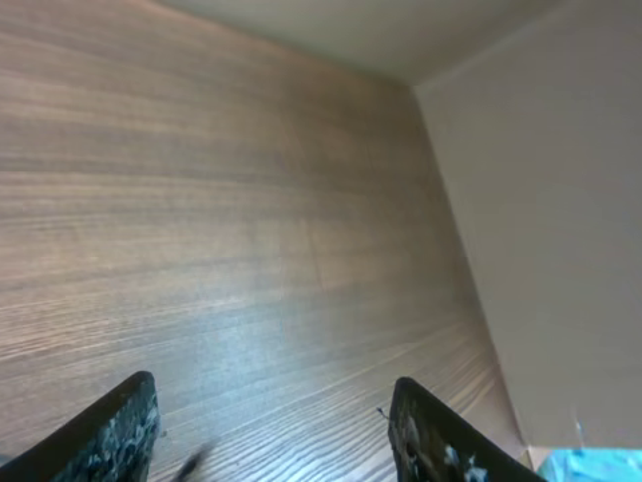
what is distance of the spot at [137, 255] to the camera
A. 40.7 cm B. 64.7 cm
A.
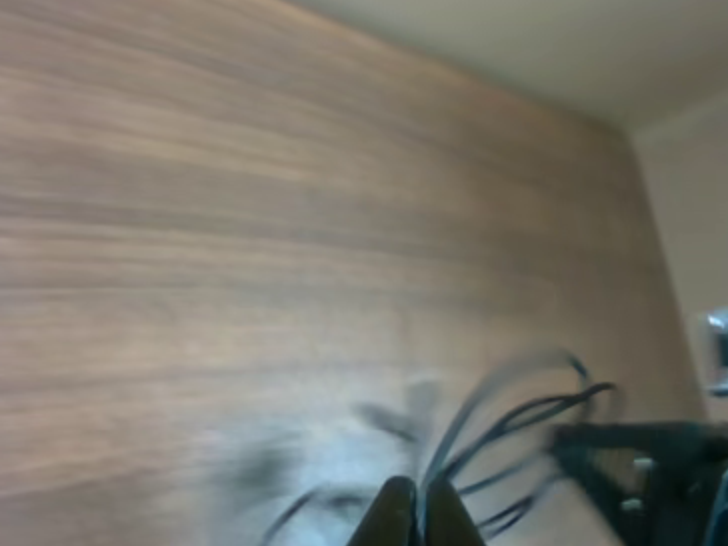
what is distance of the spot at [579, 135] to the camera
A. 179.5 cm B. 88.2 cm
B.
